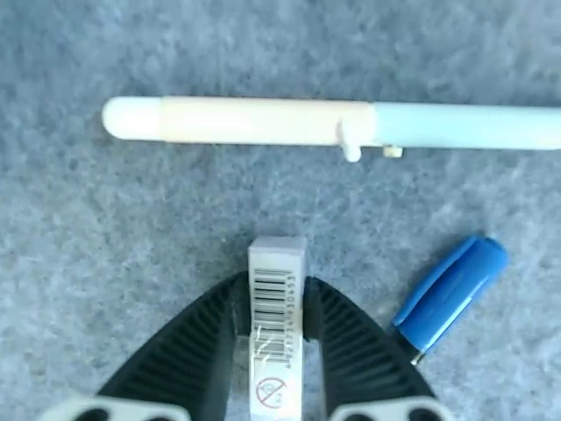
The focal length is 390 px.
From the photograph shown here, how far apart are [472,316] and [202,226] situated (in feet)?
0.307

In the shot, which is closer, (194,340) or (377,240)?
(194,340)

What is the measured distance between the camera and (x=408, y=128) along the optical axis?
109 mm

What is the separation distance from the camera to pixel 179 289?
0.403ft

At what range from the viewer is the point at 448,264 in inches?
4.82

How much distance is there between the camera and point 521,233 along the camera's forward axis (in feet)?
0.420

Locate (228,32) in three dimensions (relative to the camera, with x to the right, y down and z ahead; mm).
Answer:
(-17, -49, 109)

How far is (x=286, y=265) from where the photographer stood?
10.7cm

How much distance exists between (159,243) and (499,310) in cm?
11.3

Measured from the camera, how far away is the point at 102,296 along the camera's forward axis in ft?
0.398

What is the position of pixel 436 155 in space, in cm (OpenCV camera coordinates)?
(4.5, -1.7, 12.1)

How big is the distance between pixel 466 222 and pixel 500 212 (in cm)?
1.1

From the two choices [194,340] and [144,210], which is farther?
[144,210]

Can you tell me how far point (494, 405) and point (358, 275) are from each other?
0.072 m

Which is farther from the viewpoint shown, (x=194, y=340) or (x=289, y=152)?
(x=289, y=152)

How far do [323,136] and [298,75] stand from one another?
0.020 metres

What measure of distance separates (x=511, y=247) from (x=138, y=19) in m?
0.131

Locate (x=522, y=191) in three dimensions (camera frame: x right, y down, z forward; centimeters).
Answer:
(7.3, -0.6, 12.5)

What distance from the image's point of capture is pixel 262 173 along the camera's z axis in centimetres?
11.8

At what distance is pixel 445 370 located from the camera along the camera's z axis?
0.136m

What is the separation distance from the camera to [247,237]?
121mm
